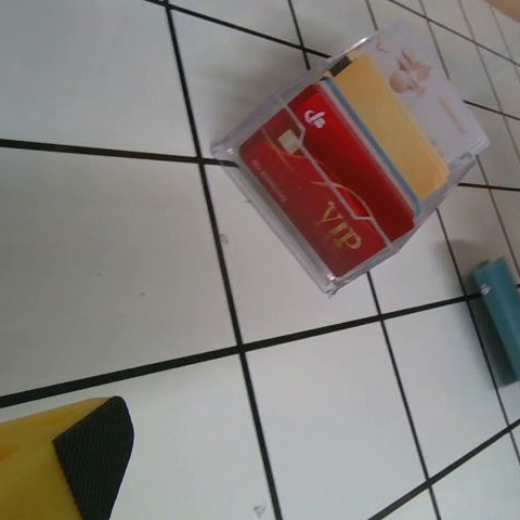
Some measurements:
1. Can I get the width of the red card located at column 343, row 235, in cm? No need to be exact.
6 cm
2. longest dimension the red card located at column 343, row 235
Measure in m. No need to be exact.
0.09 m
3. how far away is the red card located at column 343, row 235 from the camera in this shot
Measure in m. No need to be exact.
0.23 m
